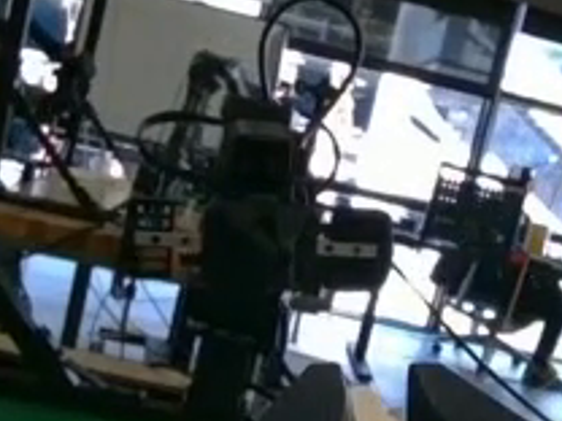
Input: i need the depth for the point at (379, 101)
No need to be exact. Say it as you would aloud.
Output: Four hundred fifty-seven centimetres.
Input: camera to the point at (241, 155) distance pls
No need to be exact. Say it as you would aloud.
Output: Sixty-three centimetres.
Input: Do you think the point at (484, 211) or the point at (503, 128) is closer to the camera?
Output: The point at (484, 211).
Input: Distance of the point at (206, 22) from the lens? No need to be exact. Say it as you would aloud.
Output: Four hundred twelve centimetres.
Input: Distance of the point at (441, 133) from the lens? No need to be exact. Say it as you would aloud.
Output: Four hundred fifty-seven centimetres.
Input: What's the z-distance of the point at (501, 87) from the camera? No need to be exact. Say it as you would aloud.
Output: Four hundred fifty-six centimetres.
